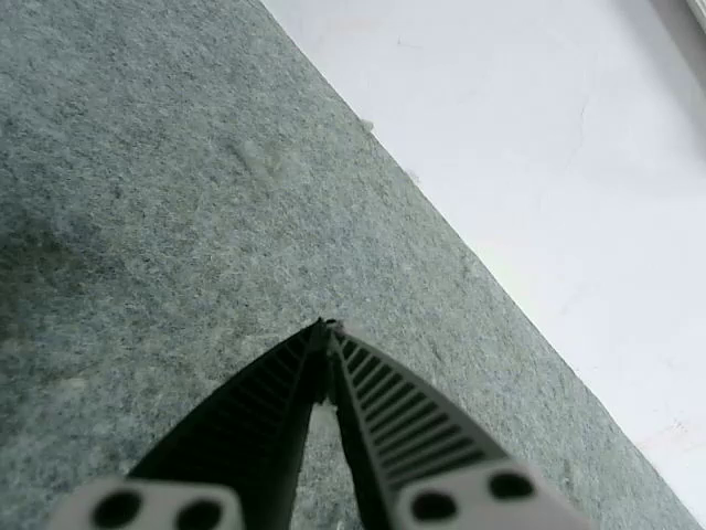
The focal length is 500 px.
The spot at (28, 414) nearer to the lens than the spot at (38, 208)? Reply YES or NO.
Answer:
YES
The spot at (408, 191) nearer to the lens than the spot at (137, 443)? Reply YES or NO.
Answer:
NO
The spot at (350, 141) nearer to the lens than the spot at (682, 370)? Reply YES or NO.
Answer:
YES
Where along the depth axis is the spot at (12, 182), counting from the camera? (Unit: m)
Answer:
approximately 0.178 metres
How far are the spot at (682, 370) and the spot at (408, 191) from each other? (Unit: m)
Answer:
approximately 0.324 metres
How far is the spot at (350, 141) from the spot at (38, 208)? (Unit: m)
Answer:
approximately 0.246 metres
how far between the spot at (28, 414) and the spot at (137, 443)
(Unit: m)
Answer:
approximately 0.035 metres
